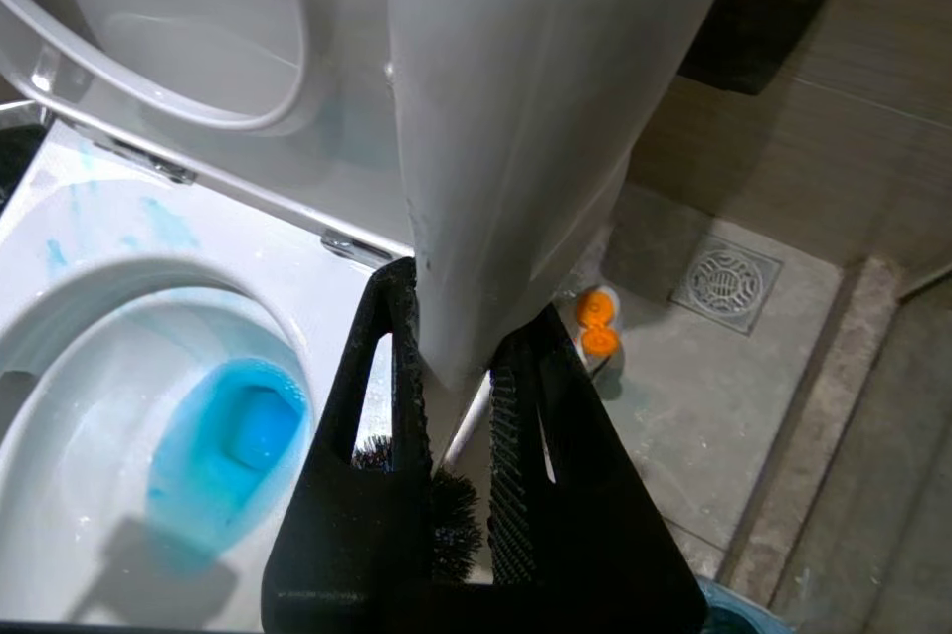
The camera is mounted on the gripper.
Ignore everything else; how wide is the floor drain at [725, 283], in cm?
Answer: approximately 9.5 centimetres
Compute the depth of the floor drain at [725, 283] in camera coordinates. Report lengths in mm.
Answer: approximately 783 millimetres
